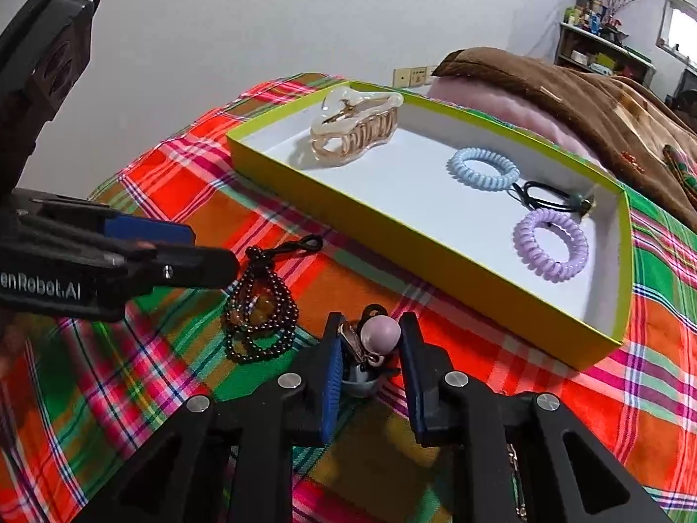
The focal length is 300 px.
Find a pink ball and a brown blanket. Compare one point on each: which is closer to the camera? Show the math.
Pink ball: pixel (380, 332), depth ≈ 10.6 cm
Brown blanket: pixel (610, 130), depth ≈ 37.5 cm
Comparison: 10.6 < 37.5
Answer: pink ball
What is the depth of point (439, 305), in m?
0.145
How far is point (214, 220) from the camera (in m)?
0.183
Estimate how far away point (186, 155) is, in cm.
23.3
